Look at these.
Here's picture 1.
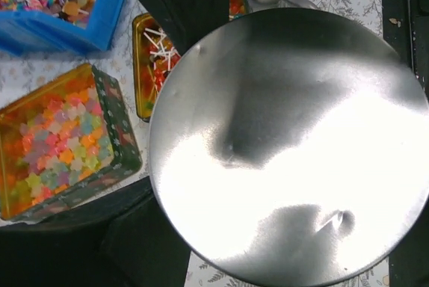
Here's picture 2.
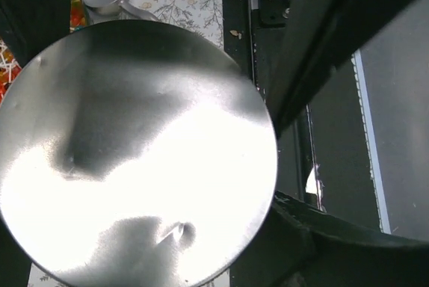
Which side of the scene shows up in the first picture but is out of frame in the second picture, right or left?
Left
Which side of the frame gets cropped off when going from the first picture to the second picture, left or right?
Left
